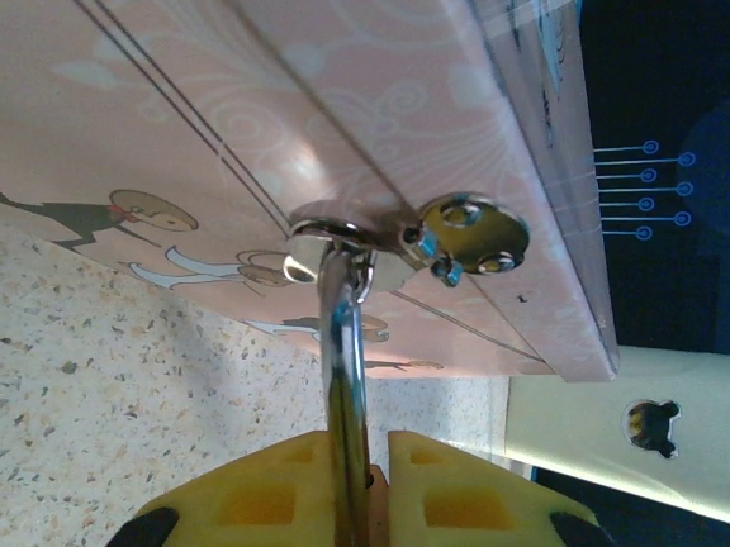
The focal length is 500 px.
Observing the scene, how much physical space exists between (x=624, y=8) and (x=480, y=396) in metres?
0.580

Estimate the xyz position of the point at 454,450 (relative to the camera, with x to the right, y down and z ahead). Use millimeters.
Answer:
(15, 29, 81)

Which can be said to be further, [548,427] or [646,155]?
[646,155]

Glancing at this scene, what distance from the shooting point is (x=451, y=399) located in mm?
349

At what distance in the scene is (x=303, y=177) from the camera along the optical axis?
0.063 metres

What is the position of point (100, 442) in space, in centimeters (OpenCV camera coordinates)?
(-7.4, 4.7, 13.5)

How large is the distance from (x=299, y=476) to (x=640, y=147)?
0.685m

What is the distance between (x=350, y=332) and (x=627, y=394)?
0.418 m

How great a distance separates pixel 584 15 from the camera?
0.687 meters

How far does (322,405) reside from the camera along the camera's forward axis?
0.220 meters

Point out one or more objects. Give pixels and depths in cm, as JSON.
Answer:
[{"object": "padlock", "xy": [345, 355], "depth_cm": 7.2}]

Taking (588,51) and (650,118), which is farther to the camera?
(588,51)

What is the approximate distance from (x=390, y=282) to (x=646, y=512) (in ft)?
2.072

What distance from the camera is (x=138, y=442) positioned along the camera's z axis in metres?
0.145

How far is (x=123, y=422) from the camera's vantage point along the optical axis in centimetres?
14.0

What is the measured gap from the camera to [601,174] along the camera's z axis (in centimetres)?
64.6

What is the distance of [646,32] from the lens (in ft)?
2.106

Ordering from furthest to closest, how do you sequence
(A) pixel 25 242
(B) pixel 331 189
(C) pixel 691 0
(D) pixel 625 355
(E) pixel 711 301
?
(C) pixel 691 0
(E) pixel 711 301
(D) pixel 625 355
(A) pixel 25 242
(B) pixel 331 189
